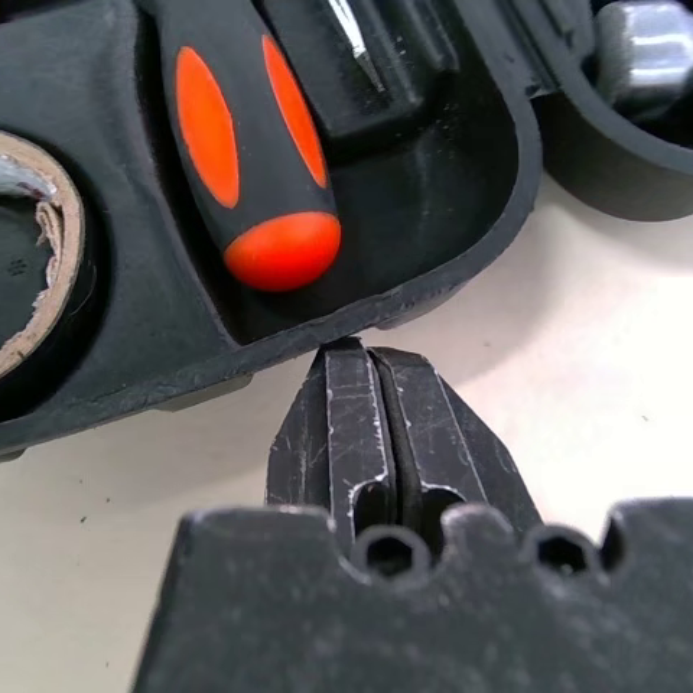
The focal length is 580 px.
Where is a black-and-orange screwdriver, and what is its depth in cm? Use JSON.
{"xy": [249, 140], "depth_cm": 11.1}
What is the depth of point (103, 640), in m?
0.114
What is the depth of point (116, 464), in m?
0.123
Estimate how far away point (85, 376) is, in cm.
10.1
